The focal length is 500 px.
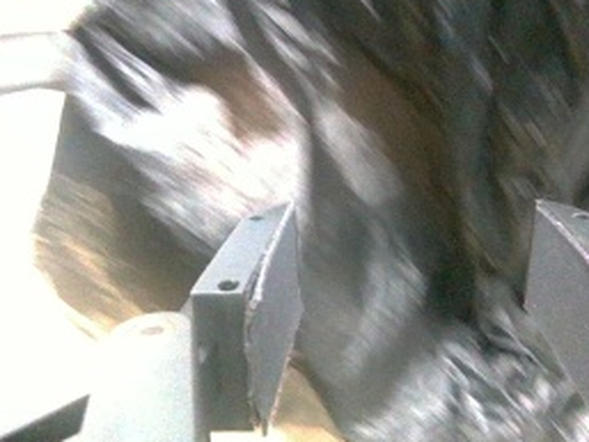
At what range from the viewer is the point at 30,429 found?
0.207 ft

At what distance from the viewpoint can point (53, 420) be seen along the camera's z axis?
64 mm

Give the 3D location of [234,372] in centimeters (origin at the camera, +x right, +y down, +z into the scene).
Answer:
(-0.8, 2.2, 7.5)

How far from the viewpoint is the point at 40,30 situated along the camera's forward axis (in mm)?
1397

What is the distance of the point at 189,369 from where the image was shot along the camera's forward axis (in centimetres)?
6.5

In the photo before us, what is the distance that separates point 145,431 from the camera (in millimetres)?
57

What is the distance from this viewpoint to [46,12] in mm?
1492

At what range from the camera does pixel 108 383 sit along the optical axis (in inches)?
2.55

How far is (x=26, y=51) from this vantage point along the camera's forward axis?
127.7cm

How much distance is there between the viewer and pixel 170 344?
71 millimetres
